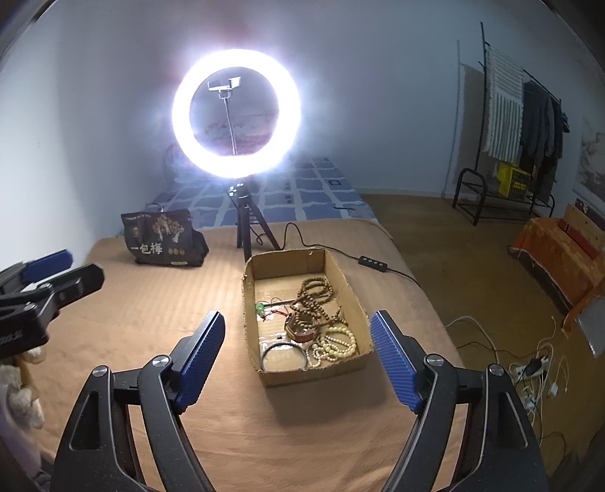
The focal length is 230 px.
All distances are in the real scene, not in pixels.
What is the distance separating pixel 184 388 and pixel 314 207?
0.799m

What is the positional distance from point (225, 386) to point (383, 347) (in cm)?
29.1

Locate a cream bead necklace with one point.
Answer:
[337,344]

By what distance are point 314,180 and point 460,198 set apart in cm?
157.4

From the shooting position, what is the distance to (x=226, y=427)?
0.239m

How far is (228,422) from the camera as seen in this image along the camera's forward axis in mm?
246

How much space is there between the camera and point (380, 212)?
153.0 centimetres

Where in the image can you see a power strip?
(529, 367)

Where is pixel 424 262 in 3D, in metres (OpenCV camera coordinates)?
(0.649, 0.055, 1.066)

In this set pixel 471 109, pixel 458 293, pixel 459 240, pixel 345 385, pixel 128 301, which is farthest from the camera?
pixel 471 109

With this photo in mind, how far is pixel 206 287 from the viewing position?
47.5 centimetres

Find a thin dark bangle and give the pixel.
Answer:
[284, 354]

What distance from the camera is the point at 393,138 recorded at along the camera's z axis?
60.81 inches

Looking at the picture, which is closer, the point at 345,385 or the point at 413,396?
the point at 413,396

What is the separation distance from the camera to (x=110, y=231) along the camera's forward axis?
686mm

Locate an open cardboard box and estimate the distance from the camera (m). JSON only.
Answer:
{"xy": [314, 373], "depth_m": 0.275}

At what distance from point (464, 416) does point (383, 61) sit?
191.7 centimetres

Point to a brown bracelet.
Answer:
[300,332]

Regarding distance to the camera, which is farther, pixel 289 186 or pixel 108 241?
pixel 289 186

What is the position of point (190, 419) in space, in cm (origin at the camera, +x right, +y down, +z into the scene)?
(-15.2, 23.8, 24.1)

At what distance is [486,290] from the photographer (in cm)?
85.5

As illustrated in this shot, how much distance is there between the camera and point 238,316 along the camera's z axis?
408 millimetres
